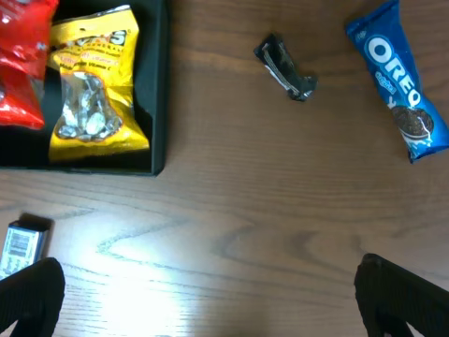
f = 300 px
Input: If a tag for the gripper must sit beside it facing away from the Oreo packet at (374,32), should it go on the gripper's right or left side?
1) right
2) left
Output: 2) left
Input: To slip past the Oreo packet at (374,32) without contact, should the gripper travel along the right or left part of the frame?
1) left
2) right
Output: 1) left
